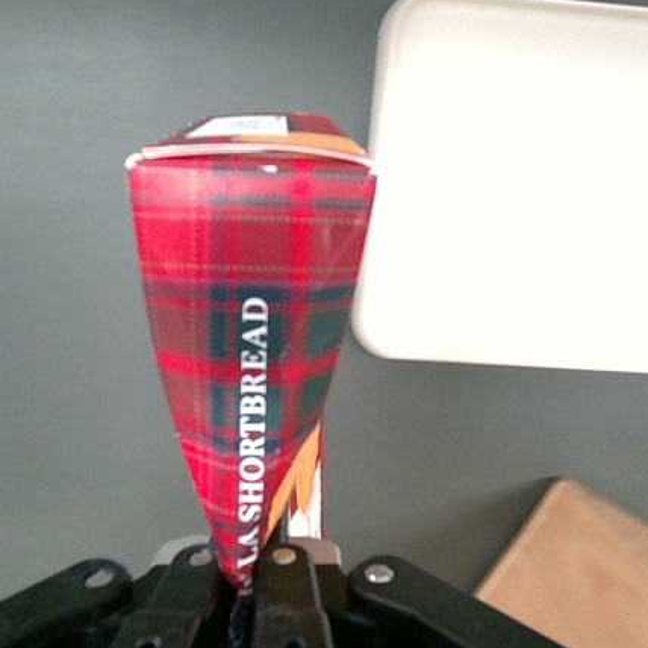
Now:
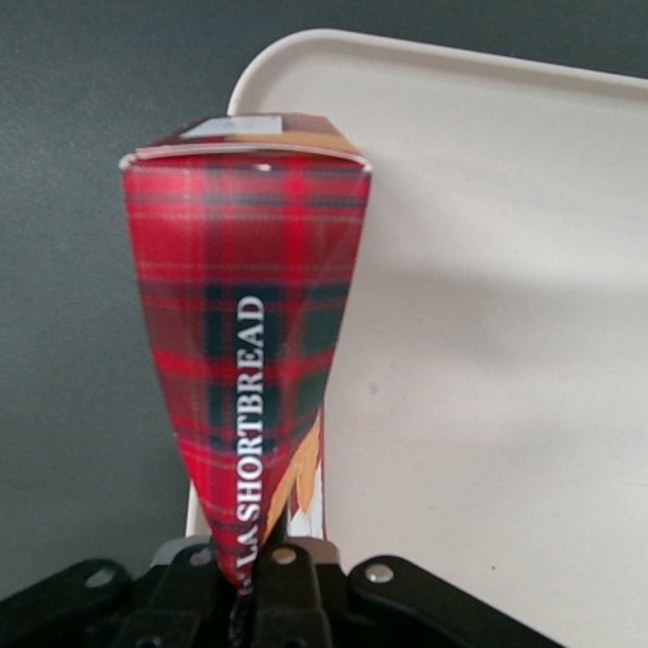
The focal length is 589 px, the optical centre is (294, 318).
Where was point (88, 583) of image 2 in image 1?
on the gripper
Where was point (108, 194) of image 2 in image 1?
[325, 81]
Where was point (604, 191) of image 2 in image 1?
[590, 66]
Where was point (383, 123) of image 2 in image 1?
[469, 34]
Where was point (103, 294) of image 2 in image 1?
hidden
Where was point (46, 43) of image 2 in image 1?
[294, 1]
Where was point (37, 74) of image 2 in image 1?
[289, 18]
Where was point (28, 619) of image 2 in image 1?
on the gripper
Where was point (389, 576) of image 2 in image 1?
on the gripper
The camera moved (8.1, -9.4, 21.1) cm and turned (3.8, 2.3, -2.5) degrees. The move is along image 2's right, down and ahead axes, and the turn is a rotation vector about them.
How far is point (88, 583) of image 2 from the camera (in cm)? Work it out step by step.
Same point in image 1: it moves with the camera, so can't triangulate
Depth ~ 10.6 cm
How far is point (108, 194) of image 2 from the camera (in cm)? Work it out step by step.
Same point in image 1: (325, 81)
Lens distortion: small
Corrected for the turn = (325, 81) rotated by (-3.8, -2.3, 2.5) degrees = (310, 127)
Disparity in x = 310 - 108 = 202 px
Pixels from centre = 310 - 294 = 16 px
Depth = (focal length * move right - pixels from centre * move ahead) / disparity = (589 * 8.1 - 16 * 21.1) / 202 = (4770.9 - 337.6) / 202 = 4433.3 / 202 = 21.9 cm
